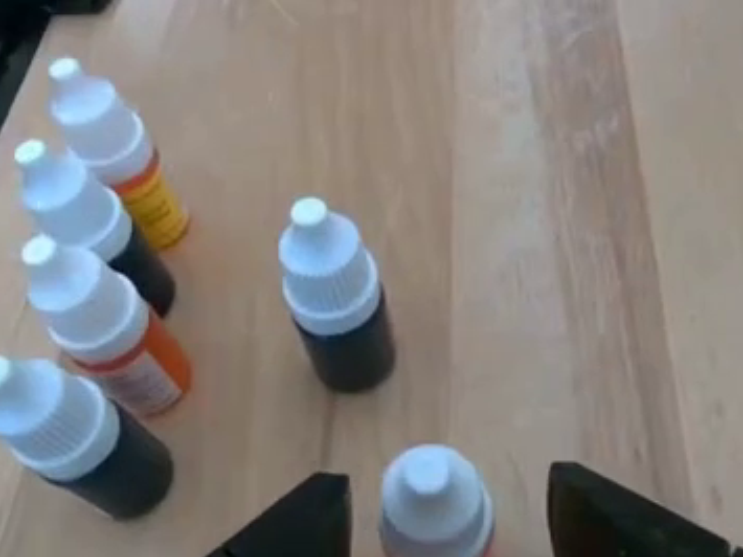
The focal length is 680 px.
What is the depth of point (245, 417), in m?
0.150
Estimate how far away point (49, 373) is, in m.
0.111
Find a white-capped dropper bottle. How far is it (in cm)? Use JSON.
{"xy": [101, 126], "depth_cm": 14.3}
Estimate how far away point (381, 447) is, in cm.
14.3
